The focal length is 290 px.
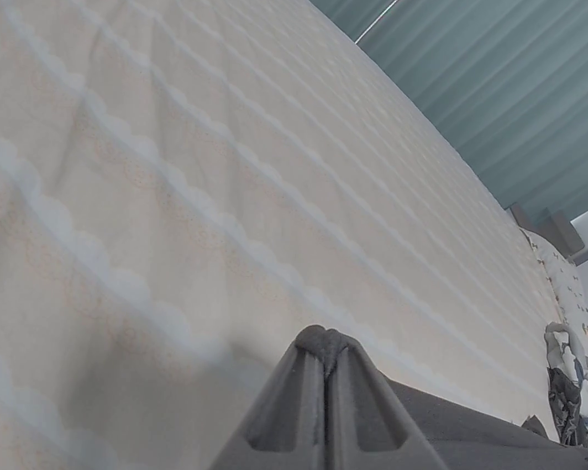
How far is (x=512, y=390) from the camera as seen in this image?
354 mm

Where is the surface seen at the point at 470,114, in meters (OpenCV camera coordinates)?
(0.903, -0.603, 1.218)

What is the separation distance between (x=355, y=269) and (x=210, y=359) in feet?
0.522

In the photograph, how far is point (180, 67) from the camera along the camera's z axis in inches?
10.09

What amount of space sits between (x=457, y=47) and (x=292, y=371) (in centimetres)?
151.9

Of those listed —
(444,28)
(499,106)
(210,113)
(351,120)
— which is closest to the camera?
(210,113)

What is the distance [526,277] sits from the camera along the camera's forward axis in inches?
30.04

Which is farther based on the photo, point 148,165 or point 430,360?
point 430,360

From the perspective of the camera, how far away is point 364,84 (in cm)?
65.5

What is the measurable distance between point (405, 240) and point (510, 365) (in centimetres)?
30.8

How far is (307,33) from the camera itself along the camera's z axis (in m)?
0.601

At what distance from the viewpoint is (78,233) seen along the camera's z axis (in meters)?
0.142

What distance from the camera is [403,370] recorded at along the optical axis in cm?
24.5

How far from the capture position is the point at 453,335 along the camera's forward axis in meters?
0.324

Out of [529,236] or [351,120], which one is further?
[529,236]

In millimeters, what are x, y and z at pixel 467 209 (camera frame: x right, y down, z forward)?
(450, -56, 662)

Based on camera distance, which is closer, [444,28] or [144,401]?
[144,401]

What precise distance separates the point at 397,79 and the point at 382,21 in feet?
0.975

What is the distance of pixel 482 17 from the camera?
89.3 cm

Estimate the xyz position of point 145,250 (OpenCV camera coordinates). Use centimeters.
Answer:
(-8.9, 1.1, 16.3)

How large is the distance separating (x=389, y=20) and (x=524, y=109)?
84.0cm

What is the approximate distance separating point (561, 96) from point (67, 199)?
5.954 feet

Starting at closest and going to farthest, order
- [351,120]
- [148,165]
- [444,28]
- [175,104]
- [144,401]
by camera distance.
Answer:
[144,401] < [148,165] < [175,104] < [351,120] < [444,28]
